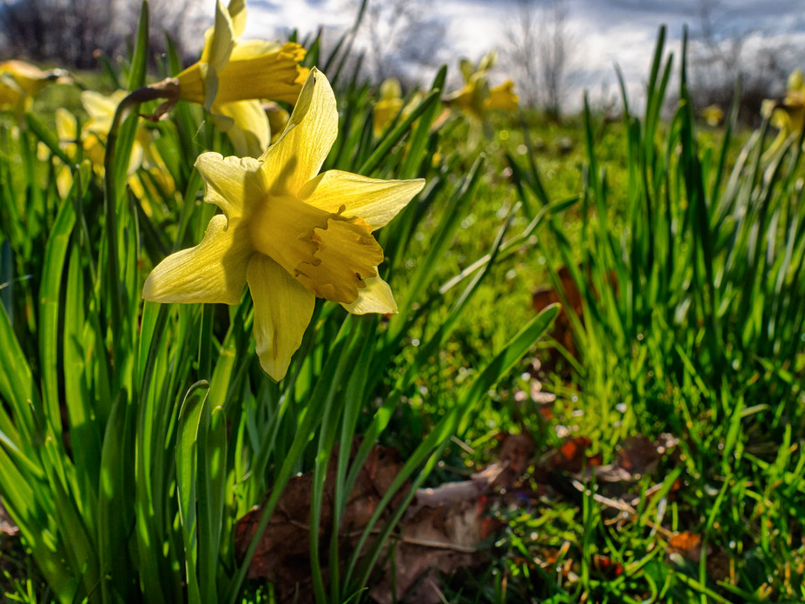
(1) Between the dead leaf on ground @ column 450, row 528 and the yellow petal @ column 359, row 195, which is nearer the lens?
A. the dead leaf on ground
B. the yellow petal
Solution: B. the yellow petal
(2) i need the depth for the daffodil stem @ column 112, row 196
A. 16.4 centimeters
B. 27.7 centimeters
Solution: B. 27.7 centimeters
